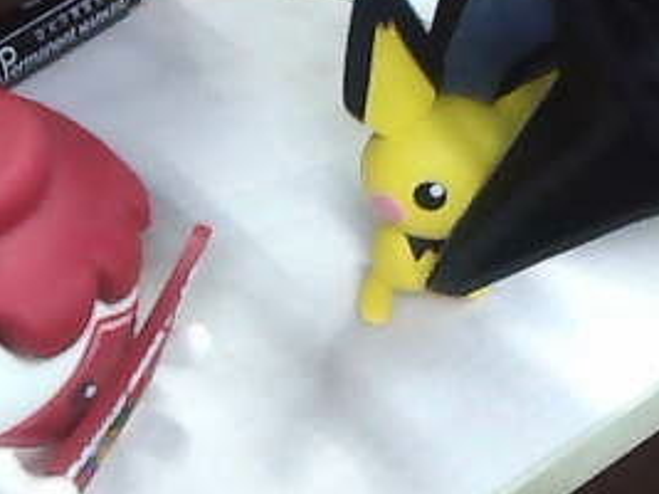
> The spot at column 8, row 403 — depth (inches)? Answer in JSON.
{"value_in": 6}
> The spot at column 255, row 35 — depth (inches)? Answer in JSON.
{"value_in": 13}
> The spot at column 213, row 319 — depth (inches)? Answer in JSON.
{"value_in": 10}
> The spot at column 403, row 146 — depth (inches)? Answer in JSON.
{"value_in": 9}
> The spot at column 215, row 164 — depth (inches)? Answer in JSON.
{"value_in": 11}
